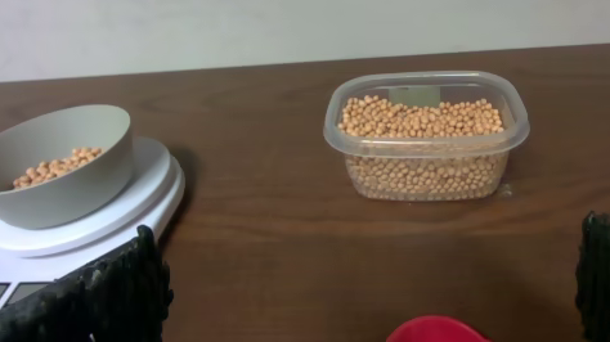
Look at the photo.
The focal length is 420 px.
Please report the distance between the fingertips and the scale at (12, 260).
340 mm in a straight line.
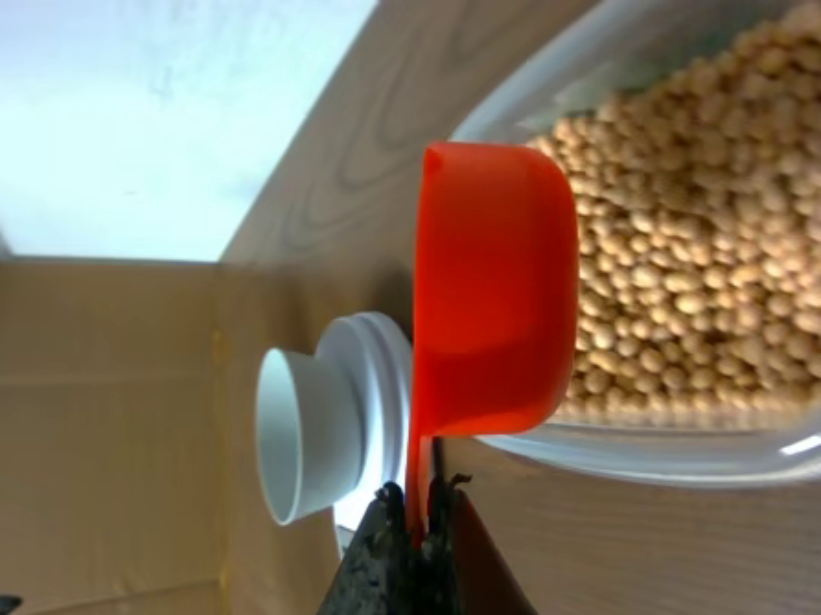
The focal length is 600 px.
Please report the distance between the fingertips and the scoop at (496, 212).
59 mm in a straight line.
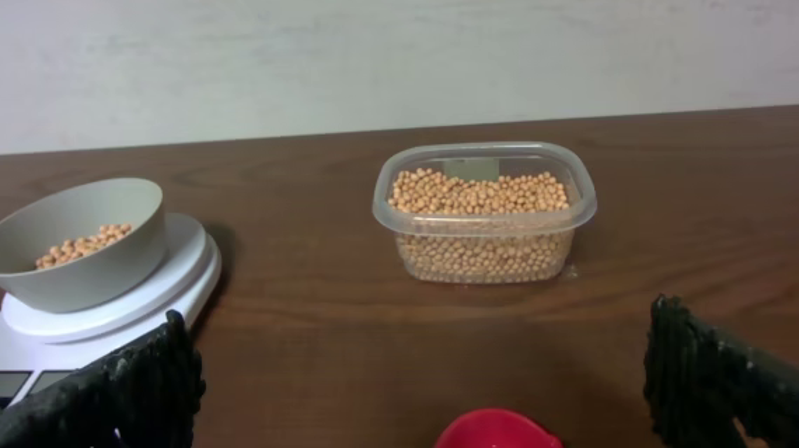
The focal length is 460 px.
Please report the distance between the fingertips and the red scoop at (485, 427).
150 mm in a straight line.
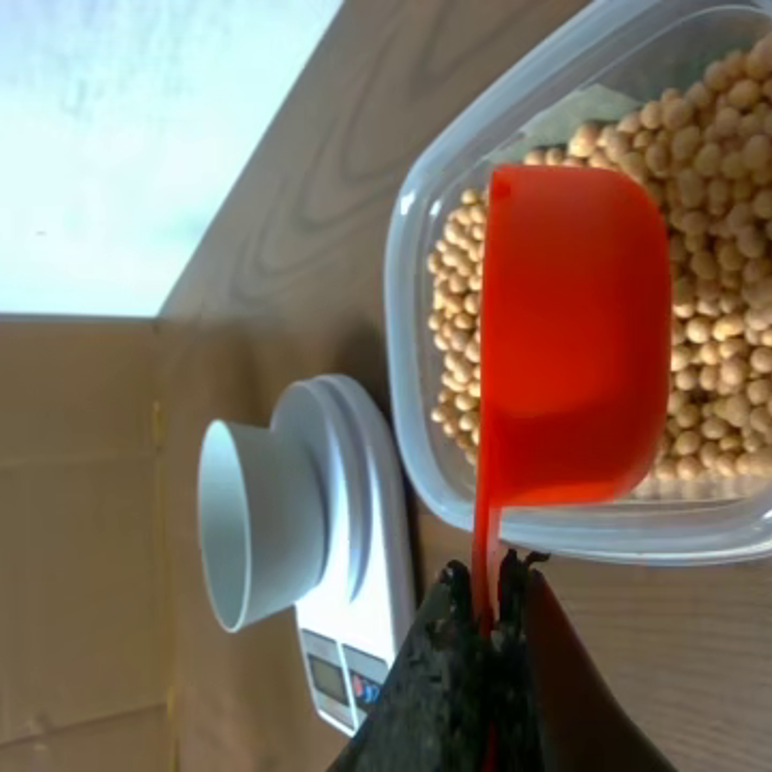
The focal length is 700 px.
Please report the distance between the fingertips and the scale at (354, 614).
321 mm in a straight line.
